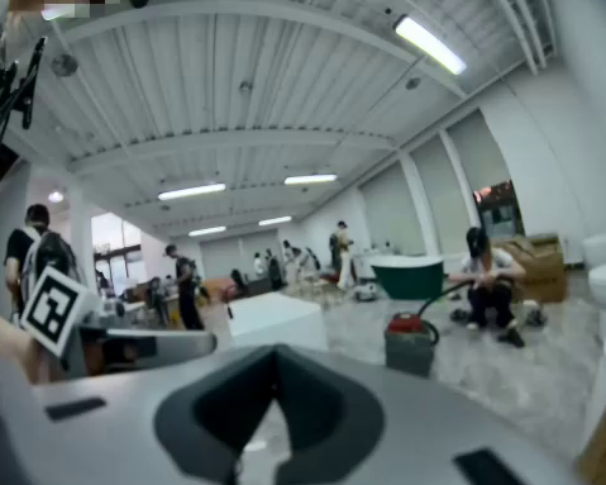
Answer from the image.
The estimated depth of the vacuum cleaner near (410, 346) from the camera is 99cm.
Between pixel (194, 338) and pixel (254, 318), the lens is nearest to pixel (194, 338).
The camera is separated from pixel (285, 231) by 615cm.
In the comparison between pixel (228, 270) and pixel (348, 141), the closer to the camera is pixel (348, 141).
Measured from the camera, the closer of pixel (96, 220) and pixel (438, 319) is pixel (438, 319).
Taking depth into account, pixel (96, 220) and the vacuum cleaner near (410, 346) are 825cm apart.
